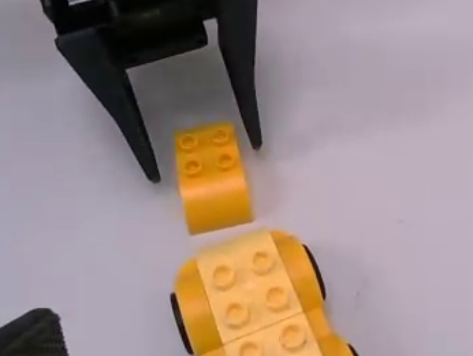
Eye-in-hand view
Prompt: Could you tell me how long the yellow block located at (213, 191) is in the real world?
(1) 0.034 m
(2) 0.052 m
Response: 2

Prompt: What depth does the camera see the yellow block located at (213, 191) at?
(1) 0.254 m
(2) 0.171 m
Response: 1

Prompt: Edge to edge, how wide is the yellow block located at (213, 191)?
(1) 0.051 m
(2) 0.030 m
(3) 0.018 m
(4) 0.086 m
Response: 2

